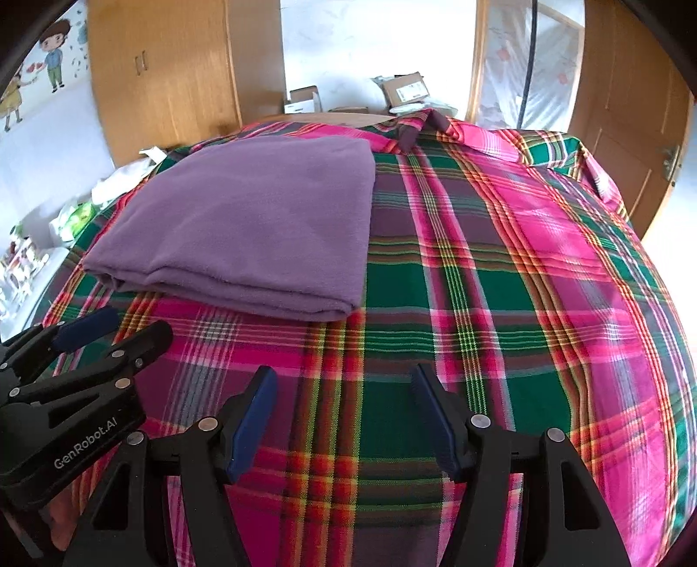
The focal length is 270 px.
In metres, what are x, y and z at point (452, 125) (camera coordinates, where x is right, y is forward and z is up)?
(0.146, 0.294, 0.240)

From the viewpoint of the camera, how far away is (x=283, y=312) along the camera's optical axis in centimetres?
13.7

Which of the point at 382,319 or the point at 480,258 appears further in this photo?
the point at 480,258

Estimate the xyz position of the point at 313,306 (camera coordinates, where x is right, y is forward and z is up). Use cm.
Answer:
(-1.6, 13.0, -0.3)

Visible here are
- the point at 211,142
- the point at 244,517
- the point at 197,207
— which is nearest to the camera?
the point at 244,517

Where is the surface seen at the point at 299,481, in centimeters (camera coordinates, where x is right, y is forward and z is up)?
(-2.0, 9.4, -7.7)

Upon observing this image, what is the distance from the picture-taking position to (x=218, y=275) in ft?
0.423

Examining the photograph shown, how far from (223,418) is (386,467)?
0.227ft

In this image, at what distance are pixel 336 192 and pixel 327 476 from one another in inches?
6.47

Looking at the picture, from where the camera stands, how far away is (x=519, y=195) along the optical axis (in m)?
0.242

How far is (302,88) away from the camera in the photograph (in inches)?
42.27

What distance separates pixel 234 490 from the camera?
8.9cm

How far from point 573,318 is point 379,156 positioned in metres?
0.265

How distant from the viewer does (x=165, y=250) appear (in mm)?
134

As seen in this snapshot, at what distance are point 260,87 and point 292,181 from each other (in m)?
1.095

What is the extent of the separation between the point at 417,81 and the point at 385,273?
126.9 cm

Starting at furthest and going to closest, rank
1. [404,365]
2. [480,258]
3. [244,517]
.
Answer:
[480,258] → [404,365] → [244,517]

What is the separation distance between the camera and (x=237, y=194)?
162mm

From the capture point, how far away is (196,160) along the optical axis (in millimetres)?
205

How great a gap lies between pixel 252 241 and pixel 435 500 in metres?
0.158

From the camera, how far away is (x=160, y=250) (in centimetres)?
13.5

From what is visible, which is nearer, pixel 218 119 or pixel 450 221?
pixel 450 221

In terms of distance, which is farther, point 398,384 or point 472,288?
point 472,288
